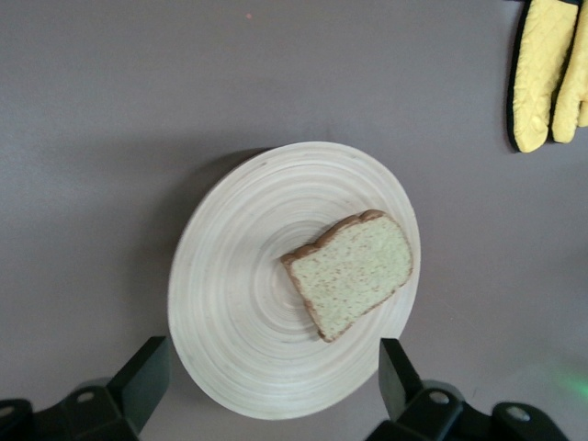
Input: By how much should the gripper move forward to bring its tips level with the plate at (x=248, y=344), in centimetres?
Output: roughly 20.9 centimetres
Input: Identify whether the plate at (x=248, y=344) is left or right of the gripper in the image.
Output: left
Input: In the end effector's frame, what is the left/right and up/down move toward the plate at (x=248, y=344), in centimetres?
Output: left: 4.2 centimetres; down: 8.4 centimetres
